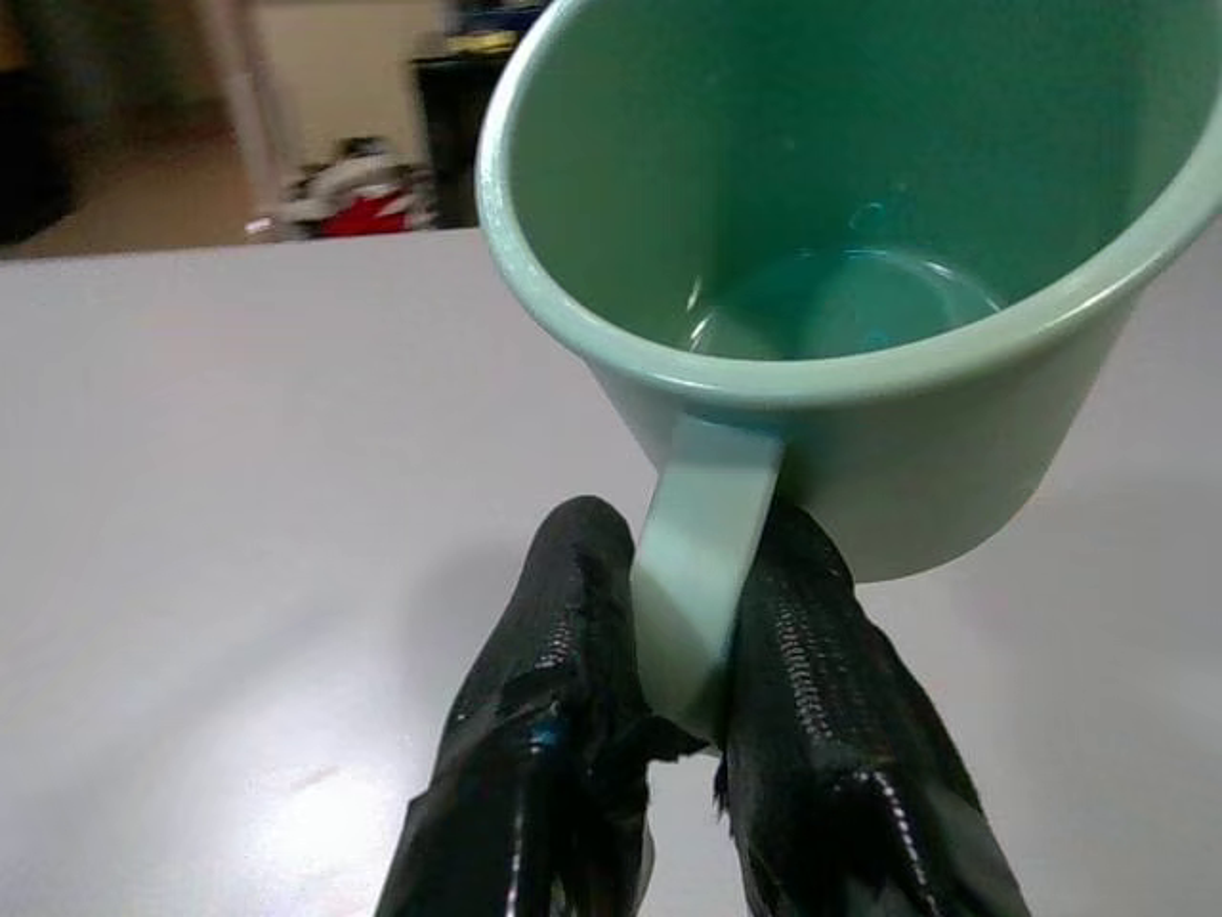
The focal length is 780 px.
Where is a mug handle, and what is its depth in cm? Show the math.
Pixel: (692, 575)
Edge pixels: (635, 562), (742, 588)
Span in pixels = √((742 - 635)² + (588 - 562)²) = 110 px
Physical span ≈ 1.1 cm
Depth = focal length × physical span / span in pixels = 780 × 1.1 / 110 = 7.8 cm
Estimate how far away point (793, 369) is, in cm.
7.2
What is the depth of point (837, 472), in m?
0.086
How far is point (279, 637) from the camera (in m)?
0.271
